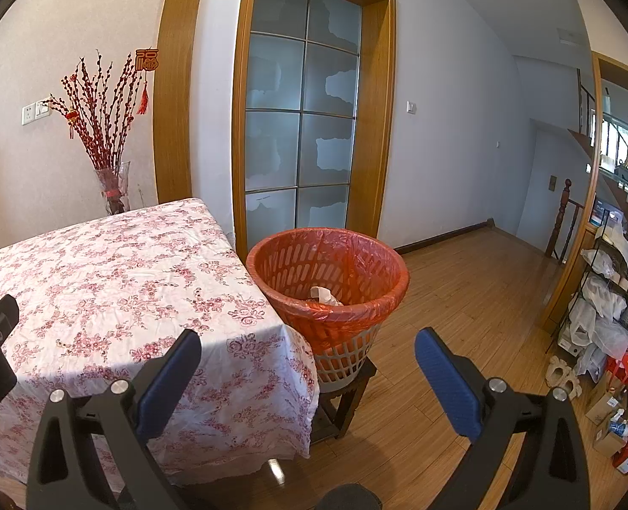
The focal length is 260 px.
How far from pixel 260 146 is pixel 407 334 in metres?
1.371

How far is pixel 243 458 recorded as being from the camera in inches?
15.53

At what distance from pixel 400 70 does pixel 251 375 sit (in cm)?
190.1

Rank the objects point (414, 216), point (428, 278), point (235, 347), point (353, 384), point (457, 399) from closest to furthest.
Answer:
point (457, 399), point (235, 347), point (353, 384), point (428, 278), point (414, 216)

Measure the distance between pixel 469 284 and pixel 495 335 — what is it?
59.9 cm

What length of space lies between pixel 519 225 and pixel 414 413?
456.3cm

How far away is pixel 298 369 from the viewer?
29.7cm

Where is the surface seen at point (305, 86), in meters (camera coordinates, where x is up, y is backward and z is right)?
(1.067, -1.402, -0.046)

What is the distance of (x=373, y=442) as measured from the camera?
76.0 cm

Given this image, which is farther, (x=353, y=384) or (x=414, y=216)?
(x=414, y=216)

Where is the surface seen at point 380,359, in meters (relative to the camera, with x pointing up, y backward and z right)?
(-0.500, -1.154, 0.324)

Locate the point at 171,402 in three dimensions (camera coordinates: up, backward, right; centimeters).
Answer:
(-5.4, -7.3, -5.2)

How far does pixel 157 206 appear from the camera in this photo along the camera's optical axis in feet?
2.135

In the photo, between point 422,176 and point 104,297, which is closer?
point 104,297

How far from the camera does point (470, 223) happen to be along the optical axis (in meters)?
2.810

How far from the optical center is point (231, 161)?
43.72 inches

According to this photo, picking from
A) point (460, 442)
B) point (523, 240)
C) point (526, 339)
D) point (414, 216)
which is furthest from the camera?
point (523, 240)

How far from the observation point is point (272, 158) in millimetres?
1520

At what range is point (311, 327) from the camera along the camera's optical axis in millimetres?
344

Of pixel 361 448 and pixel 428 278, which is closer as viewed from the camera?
pixel 361 448

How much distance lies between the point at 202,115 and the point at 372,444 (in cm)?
149.0

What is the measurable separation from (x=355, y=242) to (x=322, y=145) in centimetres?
132.7

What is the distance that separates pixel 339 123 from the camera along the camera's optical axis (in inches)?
65.18
